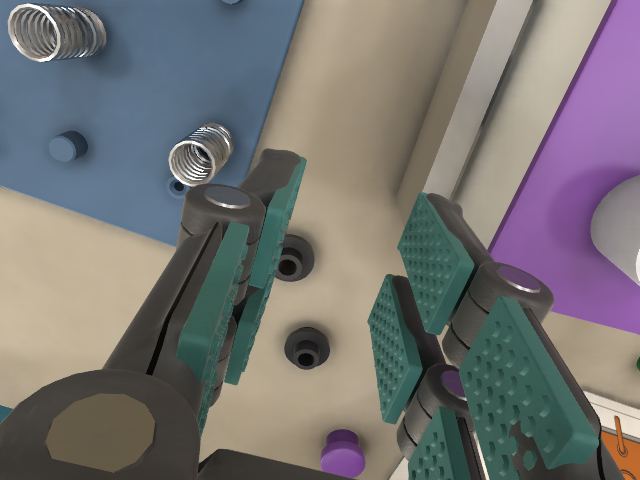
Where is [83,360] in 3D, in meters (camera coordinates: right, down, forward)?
(-0.182, 0.093, 0.342)

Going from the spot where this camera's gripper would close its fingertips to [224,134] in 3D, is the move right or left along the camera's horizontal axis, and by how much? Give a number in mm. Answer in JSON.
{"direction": "left", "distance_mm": 58}

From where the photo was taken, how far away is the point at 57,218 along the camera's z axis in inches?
11.42

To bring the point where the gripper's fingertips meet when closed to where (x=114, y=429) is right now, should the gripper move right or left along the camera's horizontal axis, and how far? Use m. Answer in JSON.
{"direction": "left", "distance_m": 0.023}

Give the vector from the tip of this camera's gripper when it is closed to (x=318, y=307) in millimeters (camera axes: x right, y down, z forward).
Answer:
(-7, 38, 184)

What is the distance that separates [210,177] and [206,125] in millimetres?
42

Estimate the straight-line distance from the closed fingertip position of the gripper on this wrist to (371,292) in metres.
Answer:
0.182

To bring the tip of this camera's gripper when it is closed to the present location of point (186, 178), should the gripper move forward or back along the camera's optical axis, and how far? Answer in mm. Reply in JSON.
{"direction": "forward", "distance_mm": 95}

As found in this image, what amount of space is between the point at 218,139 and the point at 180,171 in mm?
26

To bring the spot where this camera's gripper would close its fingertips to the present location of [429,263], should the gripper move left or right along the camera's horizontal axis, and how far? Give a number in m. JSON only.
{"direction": "right", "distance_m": 0.022}

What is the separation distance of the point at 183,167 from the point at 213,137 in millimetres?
23

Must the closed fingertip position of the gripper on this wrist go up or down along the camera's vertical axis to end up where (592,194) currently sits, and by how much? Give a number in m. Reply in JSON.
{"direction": "up", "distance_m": 0.025}

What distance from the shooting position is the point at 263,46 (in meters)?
0.233

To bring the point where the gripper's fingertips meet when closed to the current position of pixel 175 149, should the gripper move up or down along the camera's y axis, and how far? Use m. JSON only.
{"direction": "up", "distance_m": 0.053}

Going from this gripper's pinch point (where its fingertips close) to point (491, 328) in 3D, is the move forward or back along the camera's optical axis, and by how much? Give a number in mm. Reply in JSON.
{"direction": "back", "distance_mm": 46}

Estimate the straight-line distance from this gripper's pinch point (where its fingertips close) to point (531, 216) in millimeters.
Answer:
77

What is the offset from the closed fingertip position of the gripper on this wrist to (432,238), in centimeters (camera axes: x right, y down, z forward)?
(2.3, -1.0, -1.6)

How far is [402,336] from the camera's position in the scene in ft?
0.387

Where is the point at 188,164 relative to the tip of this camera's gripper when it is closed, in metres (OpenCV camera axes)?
(-0.076, -0.050, 0.108)

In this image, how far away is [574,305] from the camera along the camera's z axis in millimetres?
173
